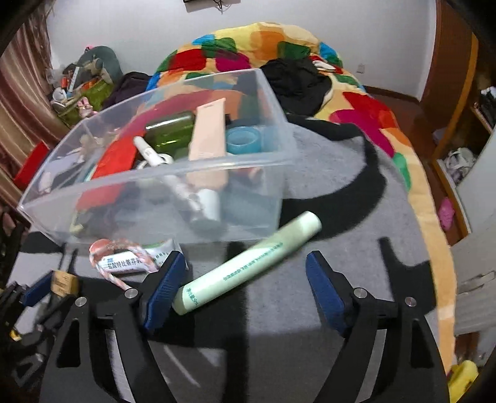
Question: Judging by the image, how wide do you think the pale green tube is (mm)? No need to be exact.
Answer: 17mm

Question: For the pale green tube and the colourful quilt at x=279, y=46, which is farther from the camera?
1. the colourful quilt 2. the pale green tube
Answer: 1

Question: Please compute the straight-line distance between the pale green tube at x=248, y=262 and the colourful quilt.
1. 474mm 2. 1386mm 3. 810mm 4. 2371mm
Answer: 3

